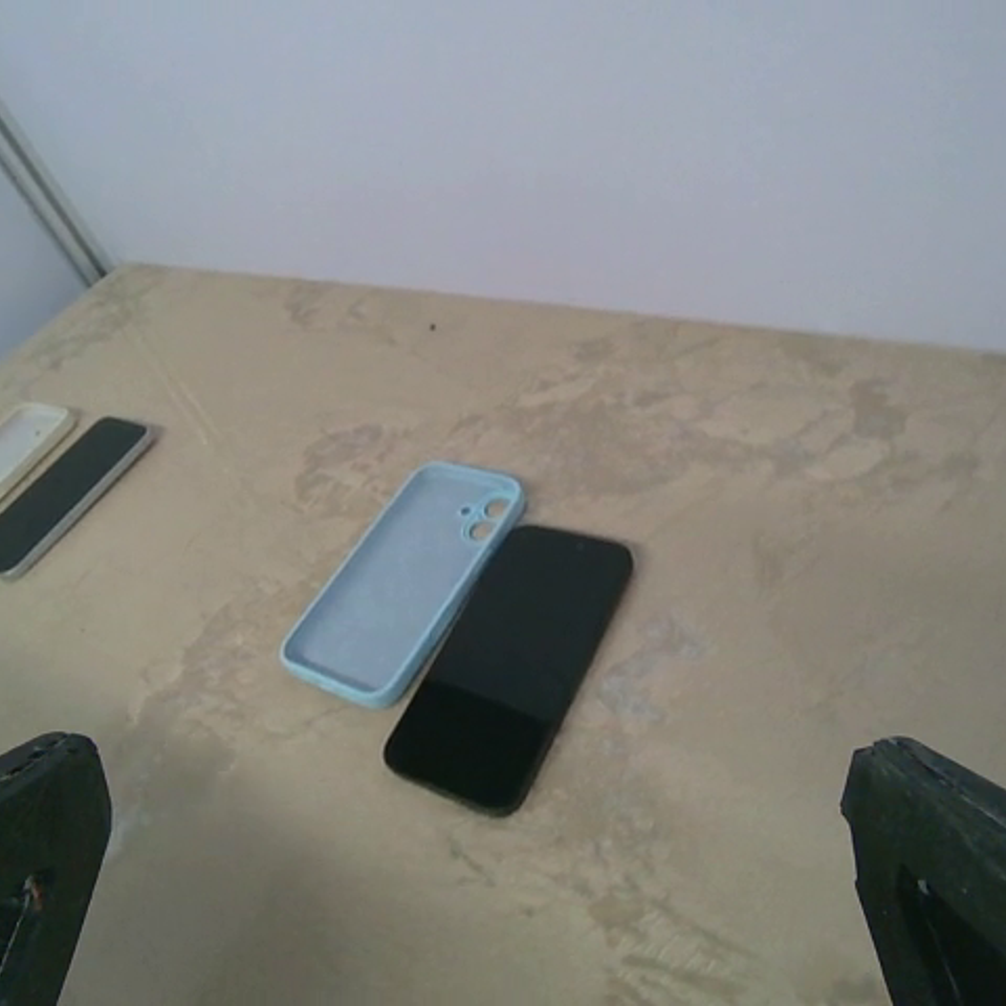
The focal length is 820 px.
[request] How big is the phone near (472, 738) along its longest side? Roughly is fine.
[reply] approx. 15 centimeters
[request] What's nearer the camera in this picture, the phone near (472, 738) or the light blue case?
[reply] the phone
